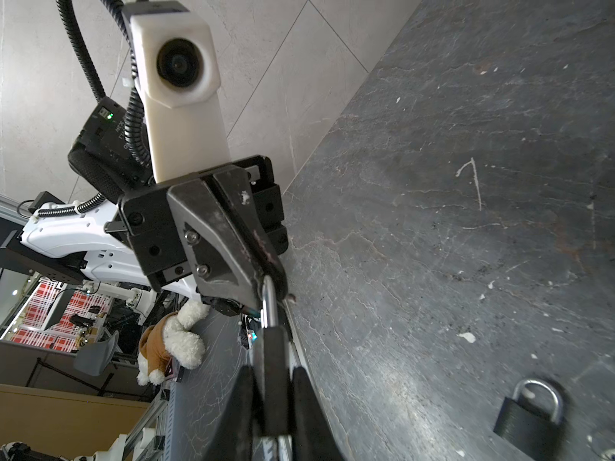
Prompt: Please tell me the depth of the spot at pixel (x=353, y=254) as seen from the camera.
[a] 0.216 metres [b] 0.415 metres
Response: b

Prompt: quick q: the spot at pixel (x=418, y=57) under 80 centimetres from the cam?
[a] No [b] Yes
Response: b

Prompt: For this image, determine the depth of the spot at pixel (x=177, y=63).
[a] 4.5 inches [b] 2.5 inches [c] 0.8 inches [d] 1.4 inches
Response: a

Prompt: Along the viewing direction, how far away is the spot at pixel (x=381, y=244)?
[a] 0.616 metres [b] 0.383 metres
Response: b

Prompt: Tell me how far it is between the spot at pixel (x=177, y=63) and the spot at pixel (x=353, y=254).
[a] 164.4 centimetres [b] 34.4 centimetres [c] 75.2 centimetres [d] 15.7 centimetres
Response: b

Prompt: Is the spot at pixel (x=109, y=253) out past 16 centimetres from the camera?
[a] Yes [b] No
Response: a

